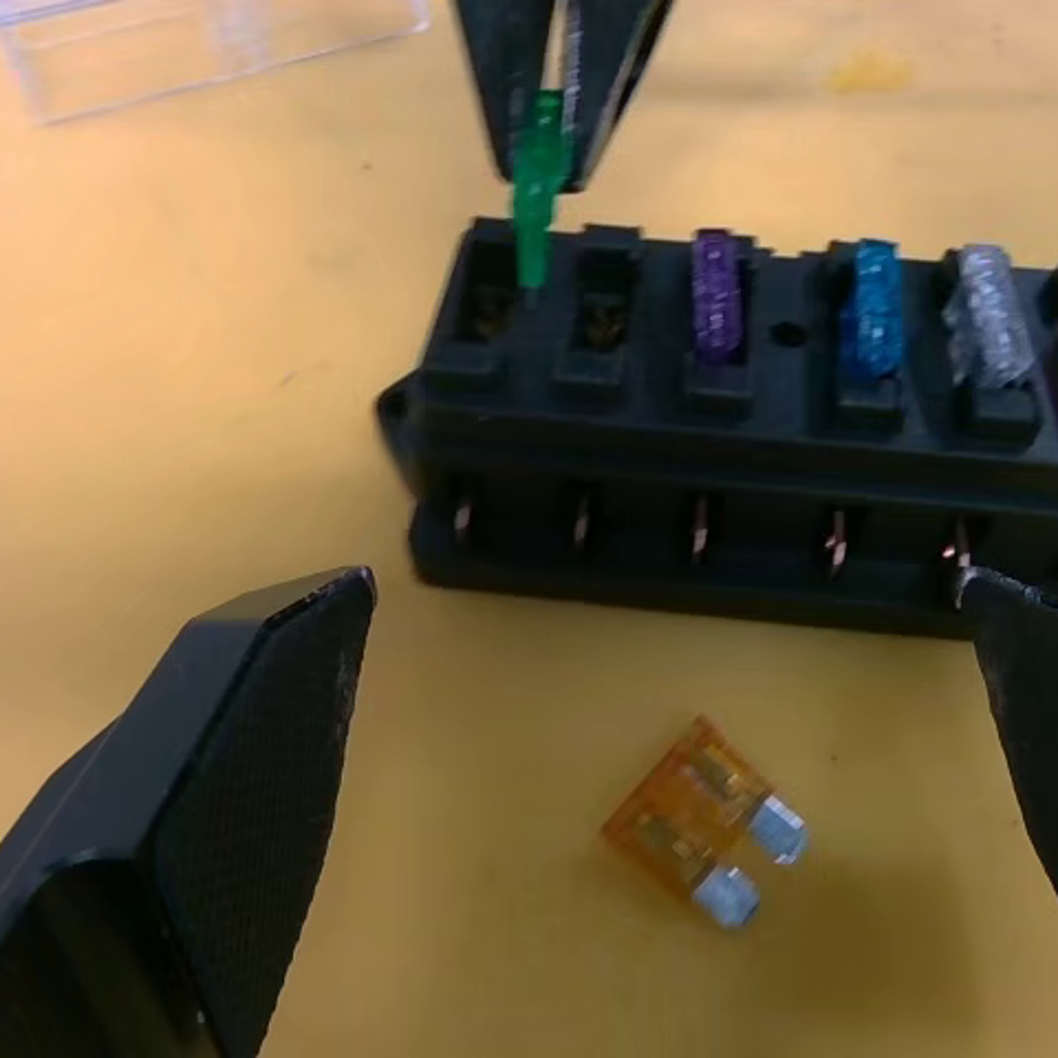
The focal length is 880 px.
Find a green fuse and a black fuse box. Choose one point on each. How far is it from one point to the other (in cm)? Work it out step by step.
Green fuse: pixel (543, 153), depth ≈ 10.0 cm
Black fuse box: pixel (580, 461), depth ≈ 10.6 cm
Difference in the image plane ≈ 3.5 cm
Depth difference = 10.6 - 10.0 = 0.6 cm
Total distance = √(difference in the image plane² + depth difference²) = √(3.5² + 0.6²) = 3.6 cm
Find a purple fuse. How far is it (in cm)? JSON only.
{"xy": [719, 325], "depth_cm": 10.3}
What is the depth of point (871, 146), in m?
0.182
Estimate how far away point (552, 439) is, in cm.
10.5
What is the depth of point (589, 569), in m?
0.115
